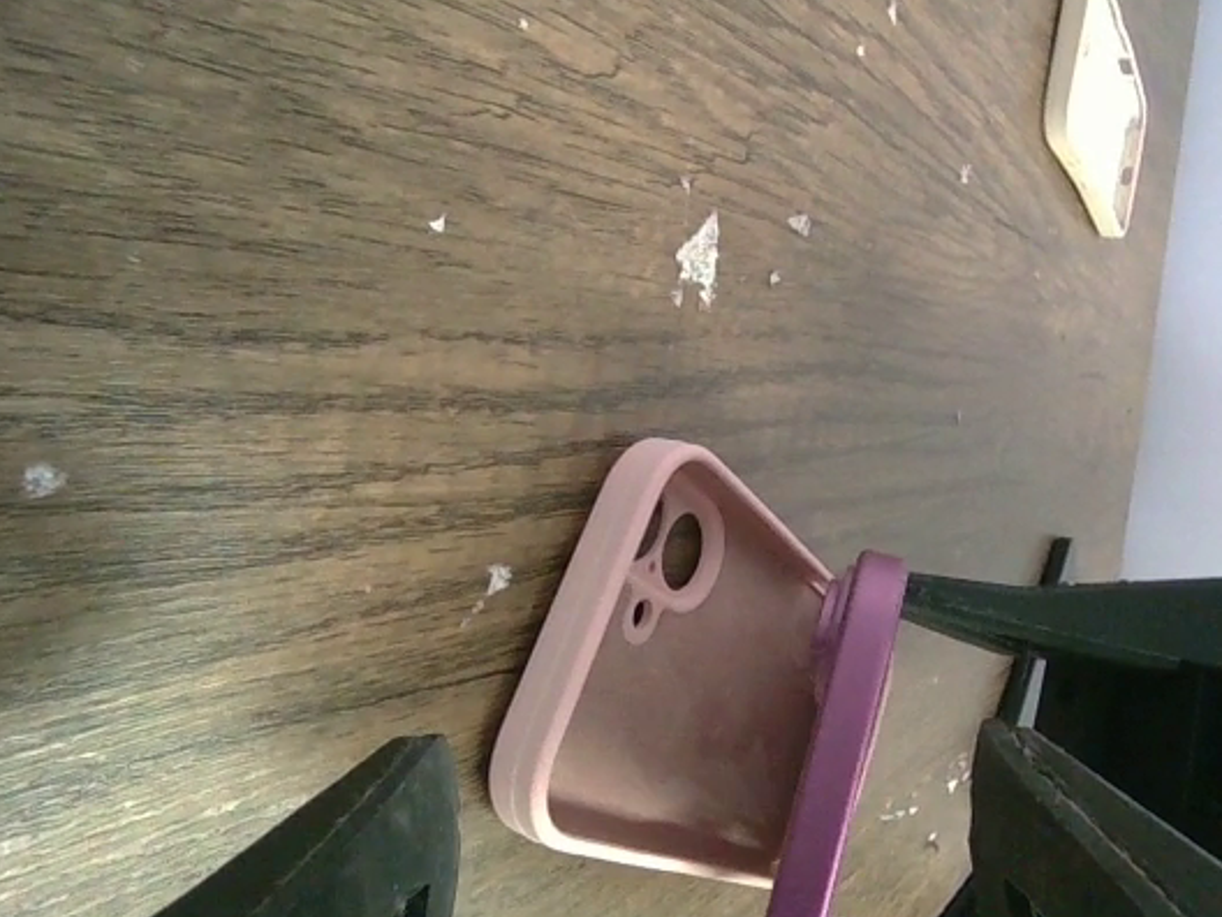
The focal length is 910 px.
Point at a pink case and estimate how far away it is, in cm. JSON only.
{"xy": [656, 735], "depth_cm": 18.8}
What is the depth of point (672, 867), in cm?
18.7
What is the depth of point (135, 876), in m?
0.106
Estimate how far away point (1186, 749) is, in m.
0.196
